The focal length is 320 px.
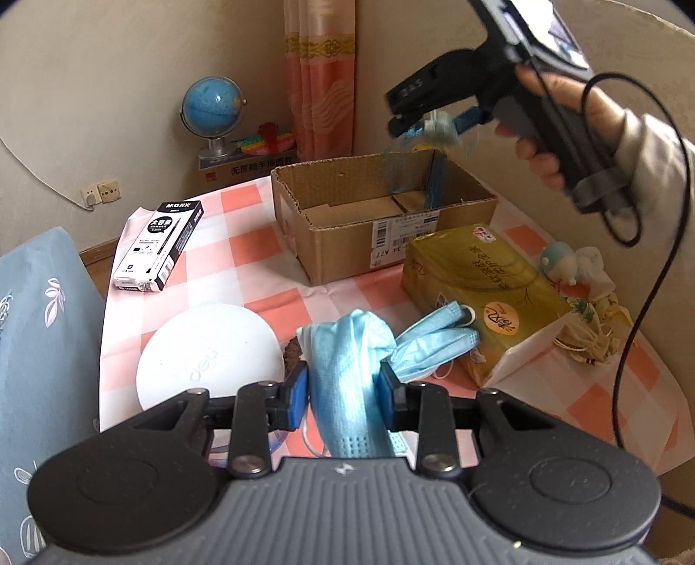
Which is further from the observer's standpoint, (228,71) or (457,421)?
(228,71)

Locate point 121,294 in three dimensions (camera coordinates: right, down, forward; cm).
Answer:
(-25.4, 0.2, 30.7)

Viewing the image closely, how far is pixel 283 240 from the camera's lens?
366 mm

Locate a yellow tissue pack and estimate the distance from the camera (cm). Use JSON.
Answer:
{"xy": [482, 282], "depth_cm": 24.0}

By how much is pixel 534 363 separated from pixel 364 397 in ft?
0.703

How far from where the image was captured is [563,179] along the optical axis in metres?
0.170

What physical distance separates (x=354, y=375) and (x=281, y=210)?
26.0 centimetres

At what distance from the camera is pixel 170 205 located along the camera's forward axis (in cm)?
39.0

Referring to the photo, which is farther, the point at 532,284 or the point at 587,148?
the point at 532,284

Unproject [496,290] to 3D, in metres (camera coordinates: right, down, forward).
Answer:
(0.119, -0.001, 0.234)

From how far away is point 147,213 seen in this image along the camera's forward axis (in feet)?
1.392

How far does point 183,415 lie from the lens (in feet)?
0.249

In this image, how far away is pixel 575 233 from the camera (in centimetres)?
35.6

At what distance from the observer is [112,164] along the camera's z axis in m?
0.928

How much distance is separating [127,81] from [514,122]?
3.971ft

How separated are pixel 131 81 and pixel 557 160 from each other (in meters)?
1.242

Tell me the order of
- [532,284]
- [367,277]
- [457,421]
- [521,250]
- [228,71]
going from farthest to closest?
[228,71] > [521,250] > [367,277] > [532,284] > [457,421]

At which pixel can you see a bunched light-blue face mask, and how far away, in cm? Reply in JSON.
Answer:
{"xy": [348, 360], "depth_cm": 13.0}

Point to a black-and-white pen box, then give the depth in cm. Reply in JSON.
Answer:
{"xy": [160, 247], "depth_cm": 33.2}

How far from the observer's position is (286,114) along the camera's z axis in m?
1.118
